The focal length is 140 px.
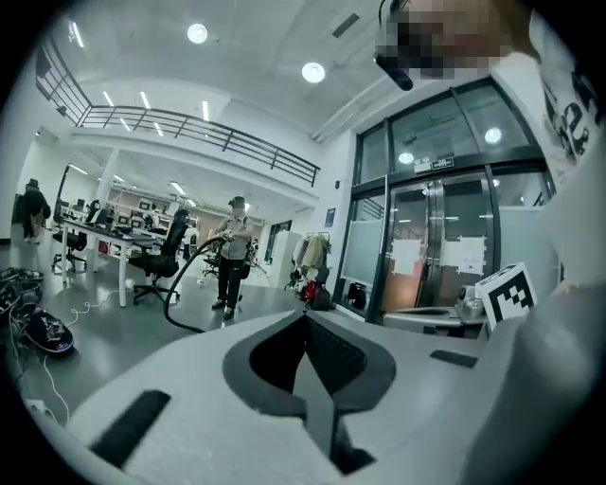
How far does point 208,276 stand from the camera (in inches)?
146.03

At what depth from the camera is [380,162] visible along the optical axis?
282.6cm

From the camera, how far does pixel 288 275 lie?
4150mm

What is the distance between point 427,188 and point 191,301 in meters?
4.038

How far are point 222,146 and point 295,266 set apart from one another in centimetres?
369.0

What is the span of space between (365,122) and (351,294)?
433.7cm

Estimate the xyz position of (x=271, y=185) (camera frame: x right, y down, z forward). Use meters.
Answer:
(-0.783, -1.448, 3.381)

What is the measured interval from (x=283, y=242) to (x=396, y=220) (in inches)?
122.70

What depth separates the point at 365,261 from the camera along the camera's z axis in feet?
8.737

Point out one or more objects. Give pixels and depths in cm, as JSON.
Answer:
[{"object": "person", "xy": [233, 251], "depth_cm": 189.9}]

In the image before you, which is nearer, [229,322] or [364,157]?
[229,322]

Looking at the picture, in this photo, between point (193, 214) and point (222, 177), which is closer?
point (222, 177)

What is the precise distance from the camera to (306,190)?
148.28 inches

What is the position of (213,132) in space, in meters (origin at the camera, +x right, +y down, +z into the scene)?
(-2.227, -2.775, 2.672)

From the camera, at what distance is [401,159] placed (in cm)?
236.5

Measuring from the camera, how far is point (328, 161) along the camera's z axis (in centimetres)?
394.2

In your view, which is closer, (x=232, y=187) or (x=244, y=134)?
(x=244, y=134)

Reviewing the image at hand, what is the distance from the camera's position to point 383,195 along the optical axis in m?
2.603
